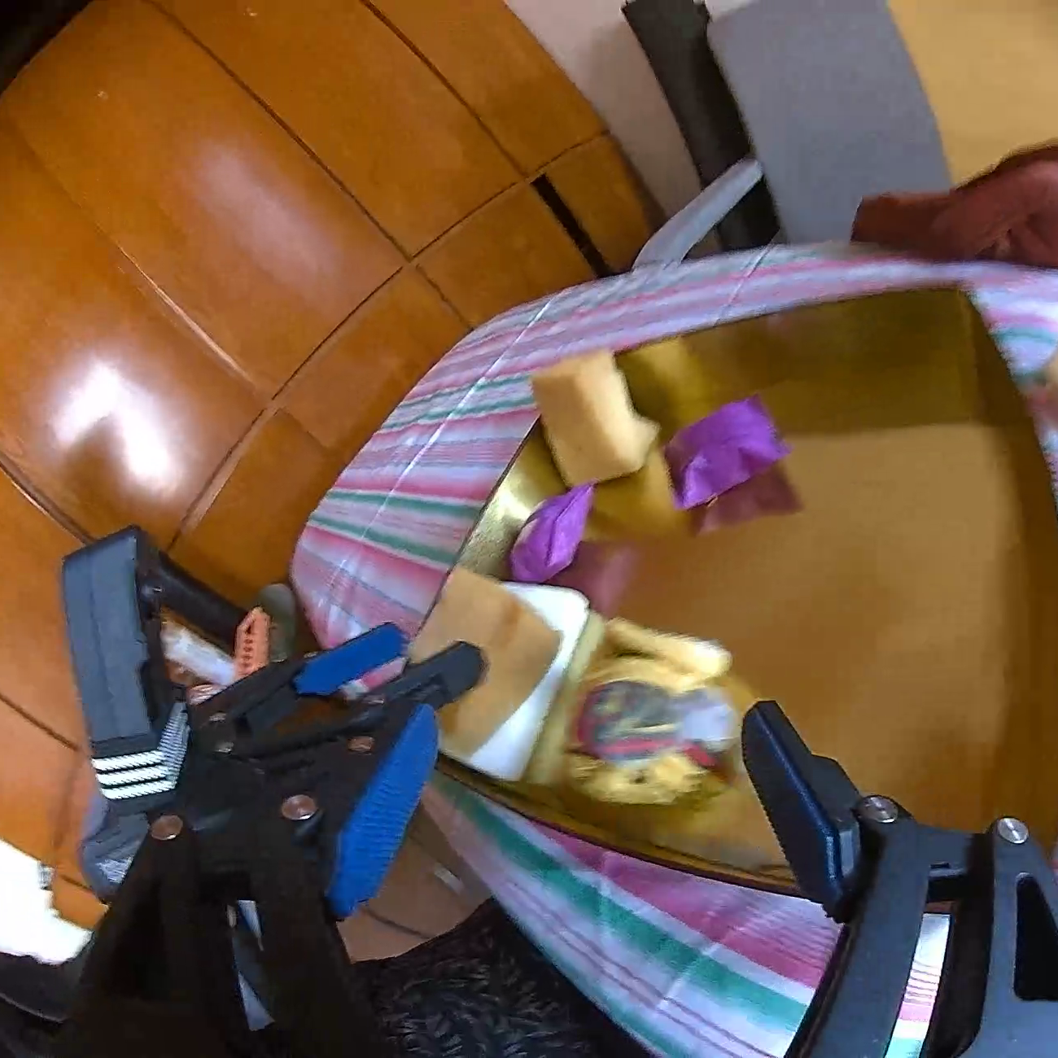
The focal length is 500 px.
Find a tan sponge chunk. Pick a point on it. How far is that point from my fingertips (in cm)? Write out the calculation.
Where the fingertips would meet: pixel (592, 709), depth ≈ 12.9 cm
Tan sponge chunk: pixel (596, 435), depth ≈ 29.2 cm
Ahead = object depth - fingertip depth = 29.2 - 12.9 = 16.3 cm
Right of the fingertips ≈ 0.4 cm
Down from the fingertips ≈ -11.8 cm
Straight-line distance = √(ahead² + right² + down²) = √(16.3² + 0.4² + (-11.8)²) = 20.1 cm
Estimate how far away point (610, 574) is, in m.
0.276
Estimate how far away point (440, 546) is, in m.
0.402
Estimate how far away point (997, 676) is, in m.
0.135
